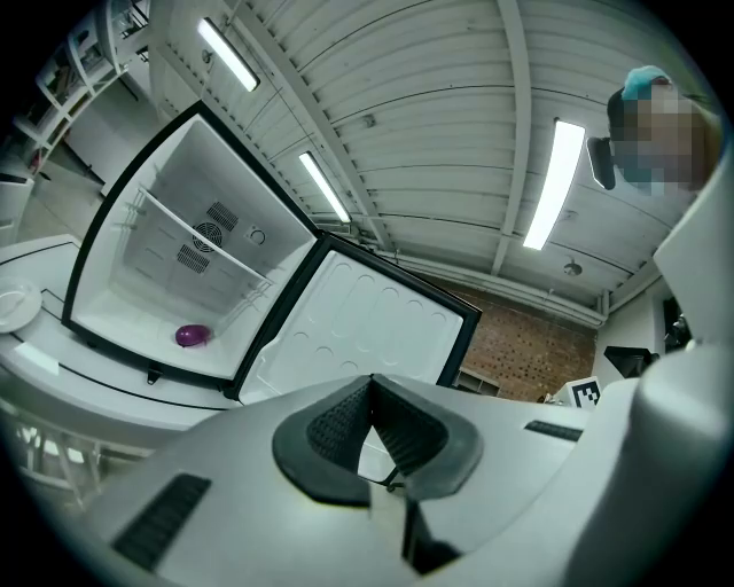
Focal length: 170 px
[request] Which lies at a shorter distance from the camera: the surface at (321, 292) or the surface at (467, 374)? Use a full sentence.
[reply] Comparing the surface at (321, 292) and the surface at (467, 374), the smaller distance from the camera belongs to the surface at (321, 292).
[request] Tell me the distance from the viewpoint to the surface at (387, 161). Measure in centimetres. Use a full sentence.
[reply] The depth at the surface at (387, 161) is 177 centimeters.
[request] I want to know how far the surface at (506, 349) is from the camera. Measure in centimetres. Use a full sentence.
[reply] As far as I can tell, the surface at (506, 349) is 208 centimeters from the camera.
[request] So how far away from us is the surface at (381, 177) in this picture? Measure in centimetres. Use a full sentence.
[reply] The range from the camera to the surface at (381, 177) is 204 centimeters.
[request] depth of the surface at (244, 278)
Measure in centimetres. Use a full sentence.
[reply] From where the picture was taken, the surface at (244, 278) is about 49 centimeters away.
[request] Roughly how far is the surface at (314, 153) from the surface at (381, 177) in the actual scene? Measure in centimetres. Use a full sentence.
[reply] The estimated distance from the surface at (381, 177) to the surface at (314, 153) is 106 centimeters.
